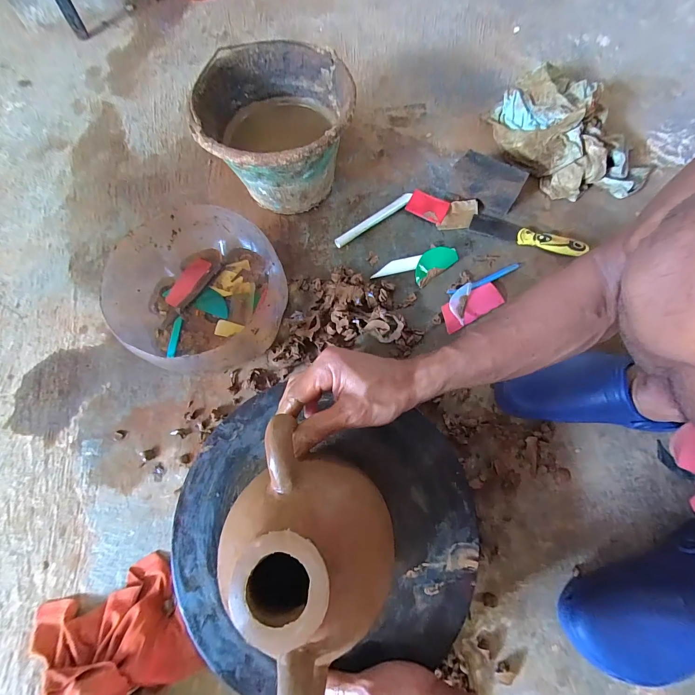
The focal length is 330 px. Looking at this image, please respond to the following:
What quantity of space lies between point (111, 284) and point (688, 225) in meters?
0.60

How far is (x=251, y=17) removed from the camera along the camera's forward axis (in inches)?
33.51

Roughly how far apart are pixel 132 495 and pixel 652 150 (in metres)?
1.07

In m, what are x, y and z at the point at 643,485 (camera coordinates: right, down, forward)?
(0.407, 0.189, 0.454)

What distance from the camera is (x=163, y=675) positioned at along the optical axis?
378 mm

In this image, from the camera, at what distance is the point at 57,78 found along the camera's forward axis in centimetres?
83.0

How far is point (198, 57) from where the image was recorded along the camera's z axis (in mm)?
811

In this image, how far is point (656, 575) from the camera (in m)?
0.38

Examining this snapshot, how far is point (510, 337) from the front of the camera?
312 mm

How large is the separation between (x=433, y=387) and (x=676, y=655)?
401mm

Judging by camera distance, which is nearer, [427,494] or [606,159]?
[427,494]

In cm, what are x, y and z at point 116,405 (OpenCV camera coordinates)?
(-36.8, 9.3, 52.7)

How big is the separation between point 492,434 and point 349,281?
32.9 cm

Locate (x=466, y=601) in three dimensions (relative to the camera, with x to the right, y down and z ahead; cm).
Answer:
(12.7, 27.0, 35.0)

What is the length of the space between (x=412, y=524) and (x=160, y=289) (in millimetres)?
517

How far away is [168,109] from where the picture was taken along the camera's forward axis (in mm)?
767

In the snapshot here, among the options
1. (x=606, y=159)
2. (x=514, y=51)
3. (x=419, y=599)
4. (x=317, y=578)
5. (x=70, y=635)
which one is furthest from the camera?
(x=514, y=51)

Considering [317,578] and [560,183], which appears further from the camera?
[560,183]

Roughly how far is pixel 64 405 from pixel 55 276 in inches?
10.14

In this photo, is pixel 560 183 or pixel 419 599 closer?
pixel 419 599

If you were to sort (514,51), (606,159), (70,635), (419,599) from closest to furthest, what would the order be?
(419,599)
(70,635)
(606,159)
(514,51)

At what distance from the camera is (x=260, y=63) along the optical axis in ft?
1.88

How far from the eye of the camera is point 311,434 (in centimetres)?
28.4
